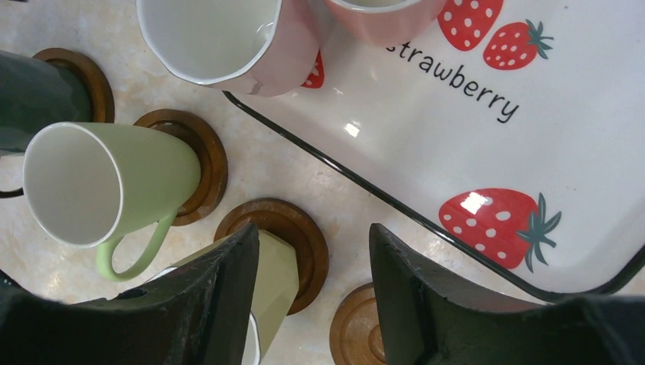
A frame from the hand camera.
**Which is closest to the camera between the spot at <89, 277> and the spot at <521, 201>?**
the spot at <521, 201>

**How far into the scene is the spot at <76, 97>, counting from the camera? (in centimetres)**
roughly 30.0cm

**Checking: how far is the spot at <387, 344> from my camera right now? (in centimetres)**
roughly 11.1cm

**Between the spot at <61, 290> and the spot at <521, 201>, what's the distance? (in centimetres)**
roughly 48.1cm

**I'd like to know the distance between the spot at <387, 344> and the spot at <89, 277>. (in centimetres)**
roughly 38.1cm

